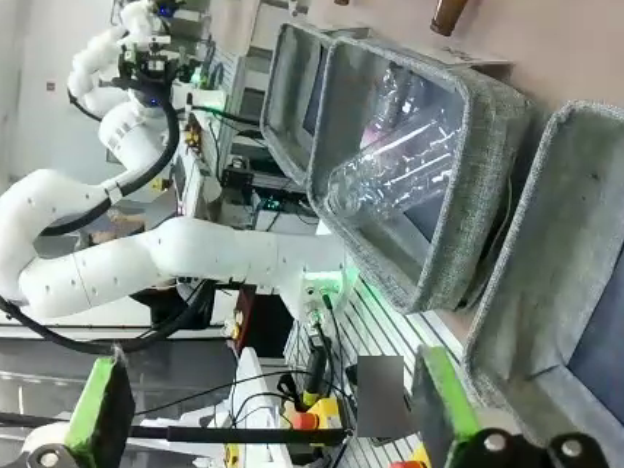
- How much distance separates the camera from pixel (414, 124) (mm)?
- ~596mm
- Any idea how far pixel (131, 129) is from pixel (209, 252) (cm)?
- ~34.8cm
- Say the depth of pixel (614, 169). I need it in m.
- ~0.343m
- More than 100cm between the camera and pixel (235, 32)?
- Yes
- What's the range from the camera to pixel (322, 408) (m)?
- ~0.996m
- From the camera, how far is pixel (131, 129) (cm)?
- ~108.7cm
